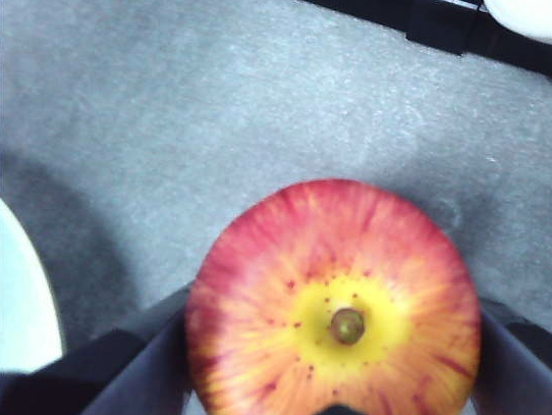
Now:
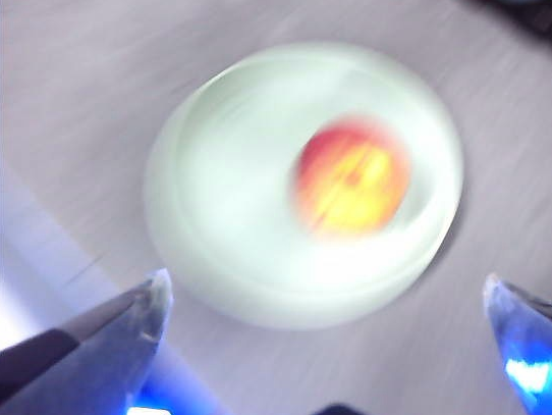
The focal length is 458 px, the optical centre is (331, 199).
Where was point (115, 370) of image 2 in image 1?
on the gripper
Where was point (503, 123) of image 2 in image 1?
[196, 170]
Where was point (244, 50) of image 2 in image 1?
out of view
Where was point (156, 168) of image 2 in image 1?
out of view
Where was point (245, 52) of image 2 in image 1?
out of view
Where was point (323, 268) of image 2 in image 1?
out of view
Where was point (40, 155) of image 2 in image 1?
out of view
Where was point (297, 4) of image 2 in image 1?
out of view
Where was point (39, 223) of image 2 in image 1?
out of view
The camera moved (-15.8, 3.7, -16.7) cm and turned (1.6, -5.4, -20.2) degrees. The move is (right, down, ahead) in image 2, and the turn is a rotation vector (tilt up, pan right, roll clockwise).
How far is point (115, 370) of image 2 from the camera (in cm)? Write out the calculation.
In image 1: it moves with the camera, so can't triangulate
Depth ≈ 8.0 cm
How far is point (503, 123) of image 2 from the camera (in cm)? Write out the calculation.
In image 1: (196, 170)
Lens distortion: small
Corrected for the turn = (196, 170) rotated by (-1.6, 5.4, 20.2) degrees = (257, 147)
Parallax in x = 257 − 503 = -246 px
Pixels from centre = 257 − 331 = -74 px
Depth = (focal length × move right − pixels from centre × move ahead) / parallax = (458 × (-15.8) − (-74) × (-16.7)) / (-246) = (-7236.4 − 1235.8) / (-246) = -8472.2 / (-246) = 34.4 cm
